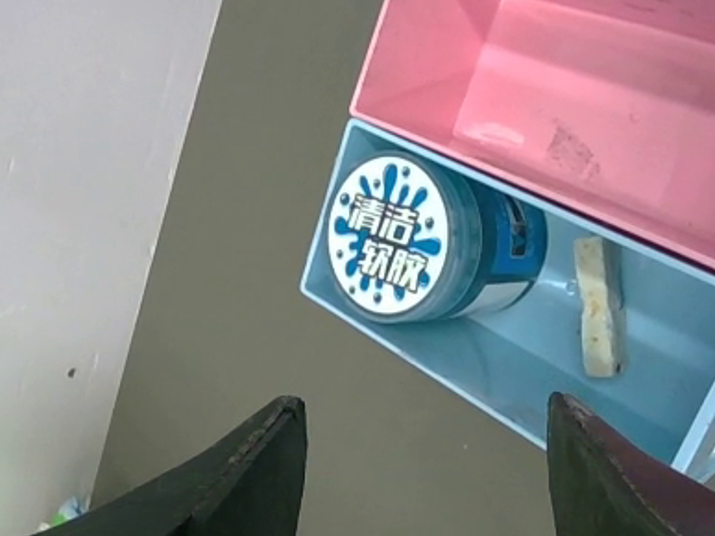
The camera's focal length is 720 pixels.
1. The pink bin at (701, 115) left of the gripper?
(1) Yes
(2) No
(2) No
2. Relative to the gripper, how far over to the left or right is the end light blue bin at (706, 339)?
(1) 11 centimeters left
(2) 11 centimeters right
(2) 11 centimeters right
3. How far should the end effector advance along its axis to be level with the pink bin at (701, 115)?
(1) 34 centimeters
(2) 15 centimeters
(2) 15 centimeters
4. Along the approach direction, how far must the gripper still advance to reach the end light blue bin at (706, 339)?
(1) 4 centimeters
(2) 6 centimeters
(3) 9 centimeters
(3) 9 centimeters
